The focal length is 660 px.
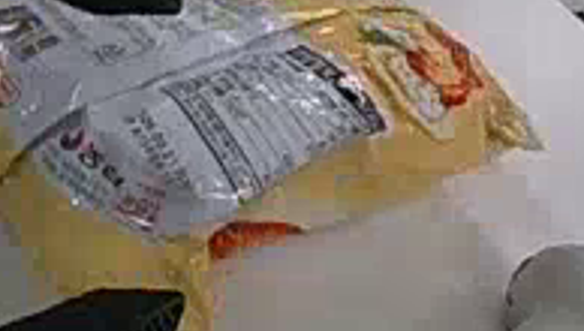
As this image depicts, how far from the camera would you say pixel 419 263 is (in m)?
0.312

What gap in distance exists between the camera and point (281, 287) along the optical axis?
28.0 centimetres

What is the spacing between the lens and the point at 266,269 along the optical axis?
283 millimetres

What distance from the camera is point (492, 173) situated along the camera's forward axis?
1.232 feet

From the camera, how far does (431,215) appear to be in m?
0.336

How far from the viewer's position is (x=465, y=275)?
315mm

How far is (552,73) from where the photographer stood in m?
0.478

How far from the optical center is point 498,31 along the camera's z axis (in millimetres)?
494
